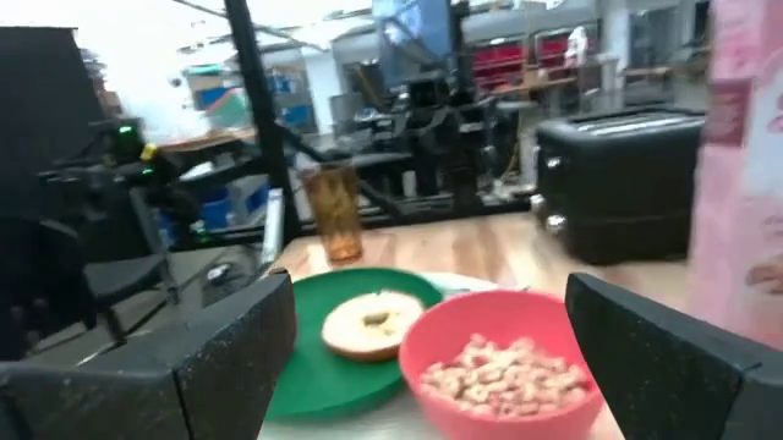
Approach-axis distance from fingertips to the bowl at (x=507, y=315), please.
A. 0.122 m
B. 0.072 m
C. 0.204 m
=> C
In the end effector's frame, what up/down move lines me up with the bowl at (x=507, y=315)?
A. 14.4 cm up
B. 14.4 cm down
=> B
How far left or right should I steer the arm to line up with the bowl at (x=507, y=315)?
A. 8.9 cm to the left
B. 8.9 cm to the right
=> B
